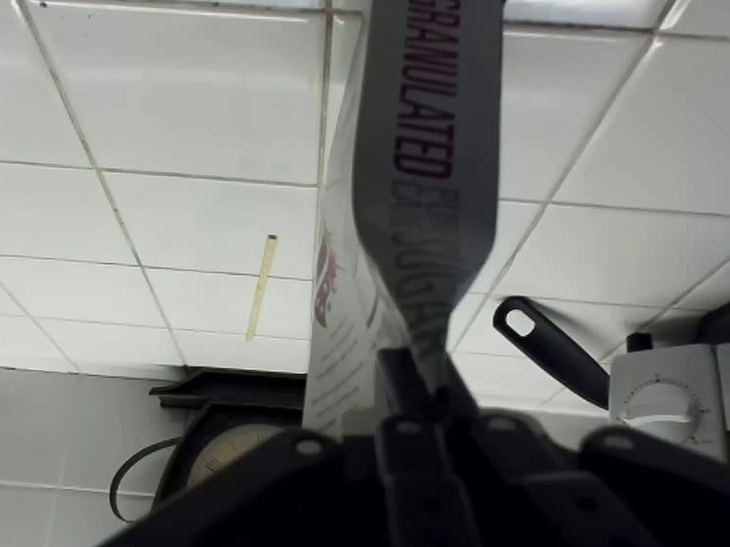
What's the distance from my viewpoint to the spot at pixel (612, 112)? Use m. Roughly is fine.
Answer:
0.29 m
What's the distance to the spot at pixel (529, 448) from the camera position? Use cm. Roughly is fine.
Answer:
12 cm
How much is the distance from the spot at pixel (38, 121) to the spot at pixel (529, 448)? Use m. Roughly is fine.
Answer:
0.27 m
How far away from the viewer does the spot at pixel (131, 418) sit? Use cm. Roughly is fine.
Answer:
66 cm
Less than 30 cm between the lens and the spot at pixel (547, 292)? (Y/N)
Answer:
N
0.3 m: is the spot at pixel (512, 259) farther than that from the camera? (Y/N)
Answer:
Y
